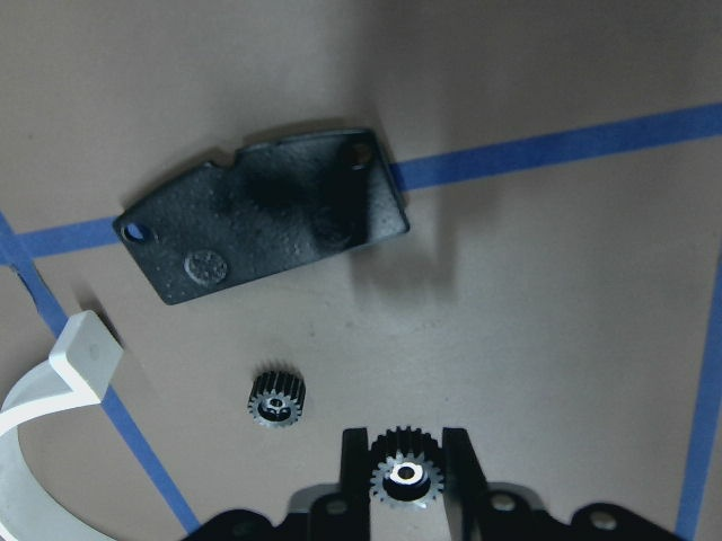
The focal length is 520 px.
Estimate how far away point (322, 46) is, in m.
0.144
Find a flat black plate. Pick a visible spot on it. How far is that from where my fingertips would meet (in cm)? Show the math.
Where the fingertips would meet: at (404, 460), depth ≈ 16.0 cm
Flat black plate: at (266, 214), depth ≈ 16.0 cm
Ahead = object depth - fingertip depth = 16.0 - 16.0 = 0.0 cm
Right of the fingertips ≈ -4.2 cm
Down from the fingertips ≈ -7.5 cm
Total distance = √(ahead² + right² + down²) = √(0.0² + (-4.2)² + (-7.5)²) = 8.6 cm
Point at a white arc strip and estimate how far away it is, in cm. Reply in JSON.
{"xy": [56, 383], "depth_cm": 19.2}
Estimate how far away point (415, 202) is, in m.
0.167
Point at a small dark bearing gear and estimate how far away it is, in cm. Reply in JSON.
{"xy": [406, 477], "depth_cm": 12.7}
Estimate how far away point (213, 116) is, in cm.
15.5
